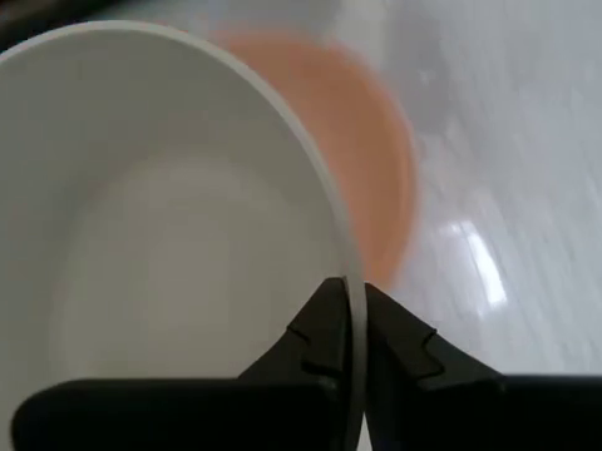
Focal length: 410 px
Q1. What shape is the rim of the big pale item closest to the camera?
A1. Its rim is round and curved.

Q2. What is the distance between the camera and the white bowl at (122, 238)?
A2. 153mm

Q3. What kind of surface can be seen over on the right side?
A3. It is a pale grey, shiny surface that reflects light.

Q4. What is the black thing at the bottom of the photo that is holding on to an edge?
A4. The gripper's fingers

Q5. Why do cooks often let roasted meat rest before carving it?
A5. Resting helps the meat hold on to its juices when it is cut.

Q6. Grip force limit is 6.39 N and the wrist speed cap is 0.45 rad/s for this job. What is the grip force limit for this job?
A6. The grip force limit is 6.39 N.

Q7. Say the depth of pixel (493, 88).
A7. 298mm

